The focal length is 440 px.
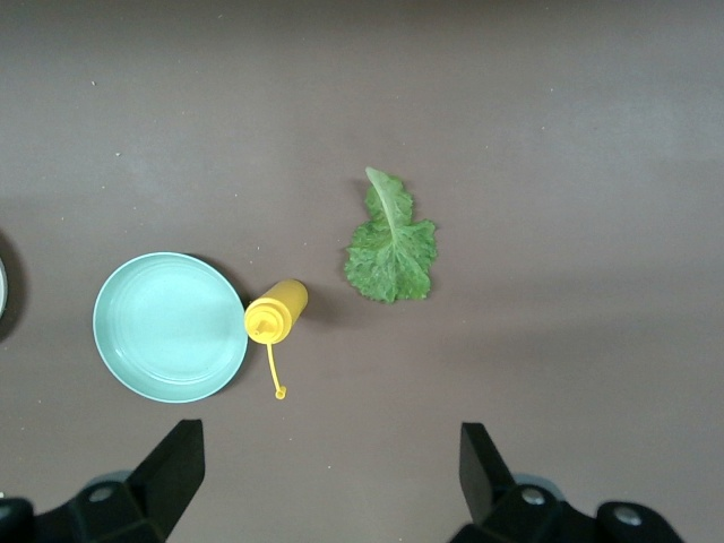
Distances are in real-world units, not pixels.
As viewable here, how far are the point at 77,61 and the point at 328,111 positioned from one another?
31.3 centimetres

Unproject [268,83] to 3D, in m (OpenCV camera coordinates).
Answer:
(-0.118, -0.233, 0.533)

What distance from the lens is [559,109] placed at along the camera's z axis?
53.5 centimetres

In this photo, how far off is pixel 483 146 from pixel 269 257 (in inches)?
11.96

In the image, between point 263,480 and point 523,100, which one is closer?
point 523,100

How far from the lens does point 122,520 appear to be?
3.78 inches

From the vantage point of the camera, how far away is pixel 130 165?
0.550 meters

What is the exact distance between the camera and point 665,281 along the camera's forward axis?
1.855 ft

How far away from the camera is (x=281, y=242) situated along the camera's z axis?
0.563 meters

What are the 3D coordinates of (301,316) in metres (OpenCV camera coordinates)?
(-0.083, 0.056, 0.577)

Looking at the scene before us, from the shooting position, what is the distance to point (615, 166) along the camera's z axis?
54.5 cm

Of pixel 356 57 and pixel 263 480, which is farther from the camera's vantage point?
pixel 263 480

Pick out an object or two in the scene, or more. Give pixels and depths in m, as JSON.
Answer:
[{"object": "lettuce", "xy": [390, 243], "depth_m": 0.544}]

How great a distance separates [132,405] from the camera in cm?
59.8

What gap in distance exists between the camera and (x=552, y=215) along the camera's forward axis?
55.4 cm

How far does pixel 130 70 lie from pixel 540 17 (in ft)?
1.643

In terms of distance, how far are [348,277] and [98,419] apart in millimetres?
402

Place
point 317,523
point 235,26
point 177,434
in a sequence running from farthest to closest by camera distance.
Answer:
point 317,523 → point 235,26 → point 177,434
